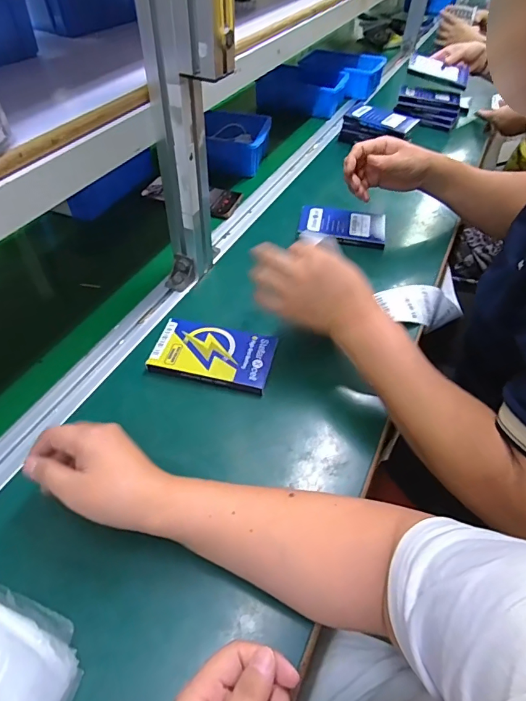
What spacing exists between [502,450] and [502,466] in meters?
0.012

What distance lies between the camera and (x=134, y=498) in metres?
0.322

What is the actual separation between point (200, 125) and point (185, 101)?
1.53 inches

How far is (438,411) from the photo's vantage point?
36.1 cm

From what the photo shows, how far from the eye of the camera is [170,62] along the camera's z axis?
40.2 centimetres

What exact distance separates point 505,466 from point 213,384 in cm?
28.2

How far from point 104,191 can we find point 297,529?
23.58 inches

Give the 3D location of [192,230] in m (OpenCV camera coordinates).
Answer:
(-0.088, -0.151, 0.536)

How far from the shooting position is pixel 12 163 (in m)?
0.334

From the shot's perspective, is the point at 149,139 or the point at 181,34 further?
the point at 149,139

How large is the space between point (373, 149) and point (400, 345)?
33.3 centimetres

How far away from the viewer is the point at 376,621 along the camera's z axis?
302mm

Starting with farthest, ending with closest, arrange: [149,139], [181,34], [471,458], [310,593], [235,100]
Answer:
[235,100], [149,139], [181,34], [471,458], [310,593]

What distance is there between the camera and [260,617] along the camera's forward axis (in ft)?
1.085

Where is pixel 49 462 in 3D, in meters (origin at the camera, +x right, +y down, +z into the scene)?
(-0.171, 0.089, 0.341)

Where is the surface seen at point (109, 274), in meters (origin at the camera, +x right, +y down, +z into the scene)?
(-0.269, -0.133, 0.750)

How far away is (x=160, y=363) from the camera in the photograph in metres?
0.478

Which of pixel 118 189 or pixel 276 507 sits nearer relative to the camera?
pixel 276 507

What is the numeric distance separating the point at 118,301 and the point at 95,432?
25.9 cm

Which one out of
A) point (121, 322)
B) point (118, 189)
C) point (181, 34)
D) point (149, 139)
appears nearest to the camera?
point (181, 34)

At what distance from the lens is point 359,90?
3.414ft

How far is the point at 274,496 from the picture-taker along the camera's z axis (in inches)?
13.29

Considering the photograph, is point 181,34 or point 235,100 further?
point 235,100
